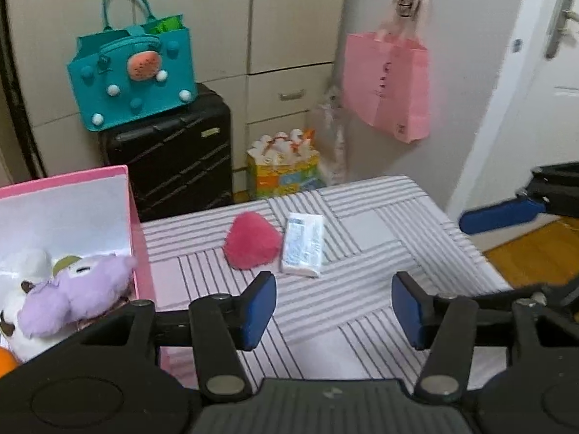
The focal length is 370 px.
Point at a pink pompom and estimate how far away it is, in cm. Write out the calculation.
Pixel: (253, 242)
Edges: (229, 263), (269, 223)
Apparent size = sqrt((269 - 229)^2 + (263 - 223)^2) = 57 px
True size: about 6.0 cm
Depth = focal length * true size / apparent size = 370 * 6.0 / 57 = 38.9 cm
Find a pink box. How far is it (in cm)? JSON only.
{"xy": [82, 213], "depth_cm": 30.5}
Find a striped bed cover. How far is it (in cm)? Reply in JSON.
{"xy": [332, 325], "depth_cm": 33.6}
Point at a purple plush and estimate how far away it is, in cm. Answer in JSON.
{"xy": [85, 288], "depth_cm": 20.6}
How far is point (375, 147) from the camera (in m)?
1.222
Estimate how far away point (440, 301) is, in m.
0.112
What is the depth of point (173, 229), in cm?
39.5
